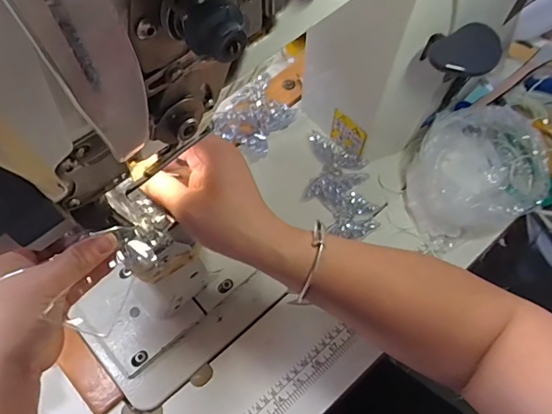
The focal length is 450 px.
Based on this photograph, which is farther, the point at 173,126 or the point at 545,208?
the point at 545,208

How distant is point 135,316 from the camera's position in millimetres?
473

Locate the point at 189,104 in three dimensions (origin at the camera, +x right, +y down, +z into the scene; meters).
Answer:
(-0.041, -0.047, 0.214)

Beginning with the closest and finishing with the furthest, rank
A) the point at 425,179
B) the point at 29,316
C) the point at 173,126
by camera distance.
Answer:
the point at 173,126 → the point at 29,316 → the point at 425,179

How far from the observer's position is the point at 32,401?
27.5 centimetres

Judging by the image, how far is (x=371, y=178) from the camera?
544mm

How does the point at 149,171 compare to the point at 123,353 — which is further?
the point at 123,353

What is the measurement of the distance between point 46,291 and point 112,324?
8.11 inches

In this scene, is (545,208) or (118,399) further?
(545,208)

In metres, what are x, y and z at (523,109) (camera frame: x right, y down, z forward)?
(0.314, -0.124, 0.585)

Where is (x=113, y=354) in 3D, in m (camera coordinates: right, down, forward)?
(-0.165, 0.151, 0.456)

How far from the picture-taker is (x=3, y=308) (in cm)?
26.3

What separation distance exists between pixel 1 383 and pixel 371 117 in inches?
15.70

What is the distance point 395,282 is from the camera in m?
0.33

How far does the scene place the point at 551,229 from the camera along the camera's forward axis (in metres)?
0.53

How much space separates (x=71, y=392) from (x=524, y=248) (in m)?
0.56

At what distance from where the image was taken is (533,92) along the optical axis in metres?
0.59

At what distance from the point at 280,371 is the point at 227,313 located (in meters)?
0.08

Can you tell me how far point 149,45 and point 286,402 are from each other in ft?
1.20

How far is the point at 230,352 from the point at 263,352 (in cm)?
3.4

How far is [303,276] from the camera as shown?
329 mm

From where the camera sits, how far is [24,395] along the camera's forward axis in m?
0.27

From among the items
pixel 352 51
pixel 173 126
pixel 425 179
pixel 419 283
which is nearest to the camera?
pixel 173 126
